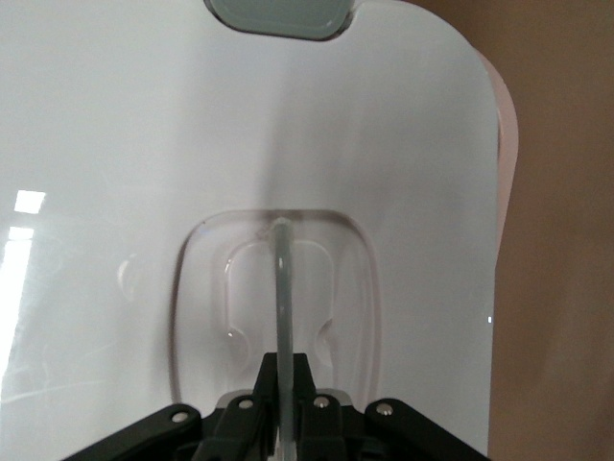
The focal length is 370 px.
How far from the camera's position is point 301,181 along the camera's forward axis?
7.59 inches

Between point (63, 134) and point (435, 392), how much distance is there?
229 millimetres

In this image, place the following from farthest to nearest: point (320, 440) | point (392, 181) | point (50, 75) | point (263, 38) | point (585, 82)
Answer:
point (585, 82) > point (392, 181) > point (263, 38) > point (50, 75) > point (320, 440)

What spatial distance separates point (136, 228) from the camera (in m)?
0.174

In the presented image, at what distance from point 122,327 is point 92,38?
0.130 meters

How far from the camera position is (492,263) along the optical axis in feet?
0.720

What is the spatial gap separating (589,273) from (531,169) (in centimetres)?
13.6

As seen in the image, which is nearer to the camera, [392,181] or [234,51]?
[234,51]

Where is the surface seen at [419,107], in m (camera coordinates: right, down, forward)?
(0.061, -0.070, 0.205)

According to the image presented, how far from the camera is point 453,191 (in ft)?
0.690

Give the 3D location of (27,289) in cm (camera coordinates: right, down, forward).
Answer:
(-12.3, 2.4, 16.0)

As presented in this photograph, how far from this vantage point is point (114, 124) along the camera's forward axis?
0.168m

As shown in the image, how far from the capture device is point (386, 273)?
202 millimetres

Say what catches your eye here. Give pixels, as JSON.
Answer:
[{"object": "clear recessed handle", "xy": [280, 289]}]

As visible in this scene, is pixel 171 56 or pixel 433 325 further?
pixel 433 325

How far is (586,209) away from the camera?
38.8 cm

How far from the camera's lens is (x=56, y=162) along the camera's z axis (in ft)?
0.530

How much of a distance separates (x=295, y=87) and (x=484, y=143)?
0.112m
